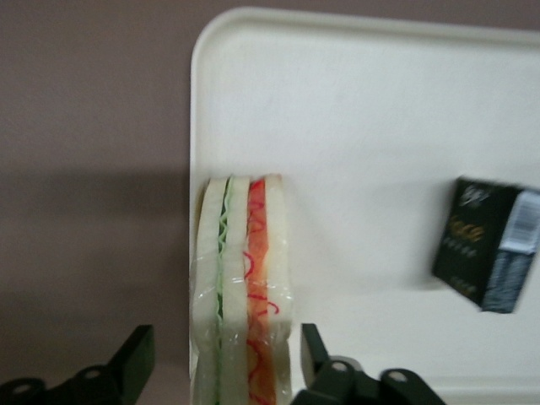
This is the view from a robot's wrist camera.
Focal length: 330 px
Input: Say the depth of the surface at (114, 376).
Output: I'd say 11.0 cm.
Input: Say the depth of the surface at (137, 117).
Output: I'd say 20.4 cm.
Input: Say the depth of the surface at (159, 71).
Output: I'd say 20.0 cm.
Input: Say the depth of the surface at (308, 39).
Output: I'd say 20.1 cm.
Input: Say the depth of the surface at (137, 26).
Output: I'd say 19.5 cm.
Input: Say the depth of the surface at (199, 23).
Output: I'd say 19.7 cm.
